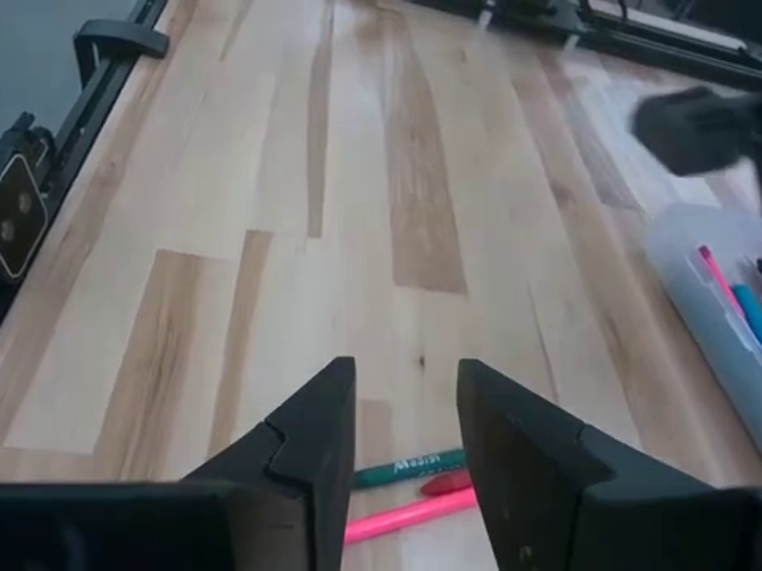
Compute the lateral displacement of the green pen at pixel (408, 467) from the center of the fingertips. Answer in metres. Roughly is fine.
right: 0.01 metres
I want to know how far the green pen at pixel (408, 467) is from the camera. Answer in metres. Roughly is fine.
0.23 metres
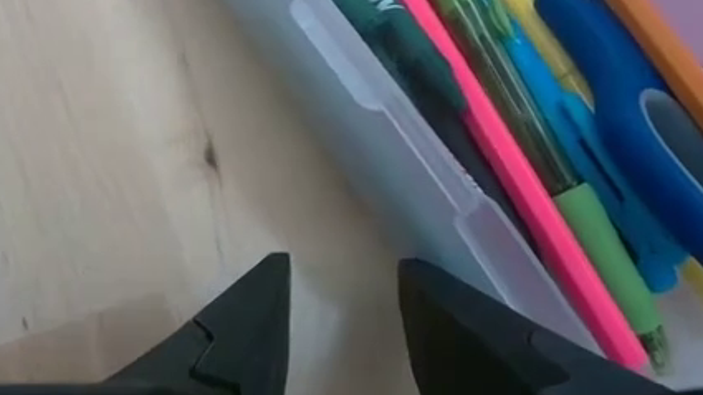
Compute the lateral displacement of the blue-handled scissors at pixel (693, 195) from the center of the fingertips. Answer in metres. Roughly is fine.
right: 0.06 metres
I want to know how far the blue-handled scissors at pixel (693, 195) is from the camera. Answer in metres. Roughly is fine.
0.09 metres
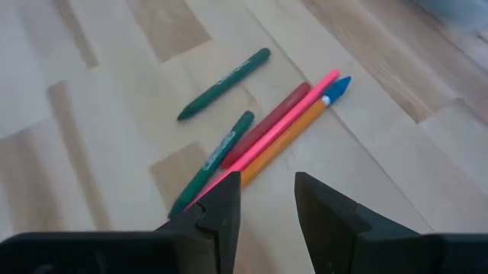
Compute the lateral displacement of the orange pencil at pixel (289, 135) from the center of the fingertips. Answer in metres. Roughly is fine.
right: 0.02 metres
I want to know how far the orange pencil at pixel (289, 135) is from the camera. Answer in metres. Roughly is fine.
0.17 metres
